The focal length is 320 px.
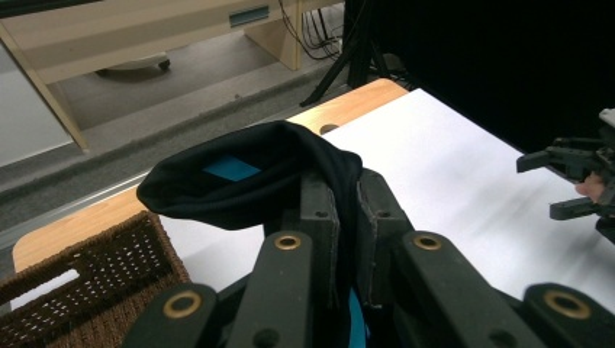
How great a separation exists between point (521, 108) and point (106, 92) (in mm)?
1940

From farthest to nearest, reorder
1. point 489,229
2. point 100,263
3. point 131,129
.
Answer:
point 131,129, point 489,229, point 100,263

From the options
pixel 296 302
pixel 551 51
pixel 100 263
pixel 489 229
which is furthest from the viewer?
pixel 551 51

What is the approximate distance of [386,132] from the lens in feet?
2.06

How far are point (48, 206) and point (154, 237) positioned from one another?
3.878 ft

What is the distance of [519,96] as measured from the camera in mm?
1154

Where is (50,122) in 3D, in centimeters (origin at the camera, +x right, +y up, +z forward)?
(-100.8, 20.3, 122.1)

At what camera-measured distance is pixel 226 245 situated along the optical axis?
451 mm

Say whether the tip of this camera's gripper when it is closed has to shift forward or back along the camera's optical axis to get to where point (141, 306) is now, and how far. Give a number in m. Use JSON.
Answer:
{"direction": "forward", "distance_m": 0.269}

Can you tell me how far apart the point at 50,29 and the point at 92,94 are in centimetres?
61.7

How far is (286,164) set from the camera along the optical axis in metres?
0.12

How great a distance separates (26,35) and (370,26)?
1.34 meters

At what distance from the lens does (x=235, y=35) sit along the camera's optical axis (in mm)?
2137

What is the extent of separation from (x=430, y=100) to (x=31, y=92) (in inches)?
52.84

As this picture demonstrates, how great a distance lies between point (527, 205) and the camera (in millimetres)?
524

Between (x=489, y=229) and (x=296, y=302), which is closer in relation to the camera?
(x=296, y=302)

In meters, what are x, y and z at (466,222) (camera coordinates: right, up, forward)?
(0.251, -0.077, 0.497)

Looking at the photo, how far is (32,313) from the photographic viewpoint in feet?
1.08

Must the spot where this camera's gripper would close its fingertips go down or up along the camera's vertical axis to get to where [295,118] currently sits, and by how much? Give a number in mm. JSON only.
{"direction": "up", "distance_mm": 128}

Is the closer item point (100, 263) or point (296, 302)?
point (296, 302)

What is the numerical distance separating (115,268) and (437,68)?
148.6cm

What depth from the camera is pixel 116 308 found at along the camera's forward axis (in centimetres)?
38.1

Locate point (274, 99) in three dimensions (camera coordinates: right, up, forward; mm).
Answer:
(-181, 412, 1729)

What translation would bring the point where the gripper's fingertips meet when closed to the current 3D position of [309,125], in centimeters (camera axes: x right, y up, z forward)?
(-0.6, 11.0, 55.1)

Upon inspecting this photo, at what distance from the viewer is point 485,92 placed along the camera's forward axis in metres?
1.27

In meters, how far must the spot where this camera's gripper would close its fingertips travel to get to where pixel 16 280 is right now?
0.34

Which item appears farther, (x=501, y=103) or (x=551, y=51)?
(x=501, y=103)
